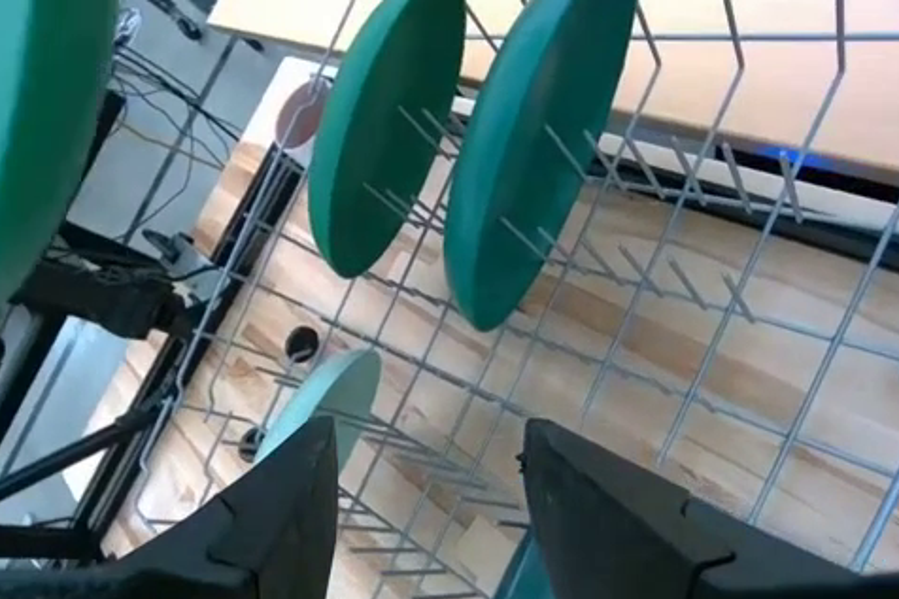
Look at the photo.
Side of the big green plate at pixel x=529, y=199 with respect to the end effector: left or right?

right

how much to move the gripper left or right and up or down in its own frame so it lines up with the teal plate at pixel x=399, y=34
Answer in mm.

right 7 mm, up 110 mm

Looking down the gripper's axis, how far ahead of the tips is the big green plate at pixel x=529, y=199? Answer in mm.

380 mm

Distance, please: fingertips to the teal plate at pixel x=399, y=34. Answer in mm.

400 mm

